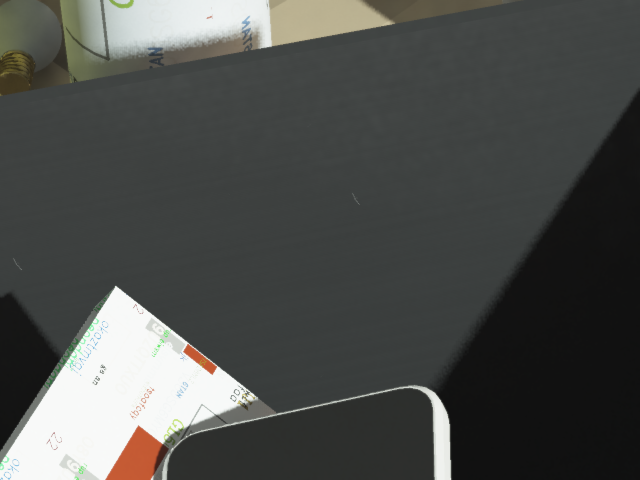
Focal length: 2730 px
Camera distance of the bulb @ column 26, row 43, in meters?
1.059
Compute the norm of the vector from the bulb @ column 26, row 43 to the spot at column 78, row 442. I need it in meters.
0.405
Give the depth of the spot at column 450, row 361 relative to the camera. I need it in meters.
0.820
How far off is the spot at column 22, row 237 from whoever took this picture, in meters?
0.747
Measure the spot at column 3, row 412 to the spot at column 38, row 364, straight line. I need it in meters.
0.020
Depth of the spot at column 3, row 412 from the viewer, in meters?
0.788
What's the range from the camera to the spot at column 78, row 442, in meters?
0.678
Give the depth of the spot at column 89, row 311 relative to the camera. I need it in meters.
0.771
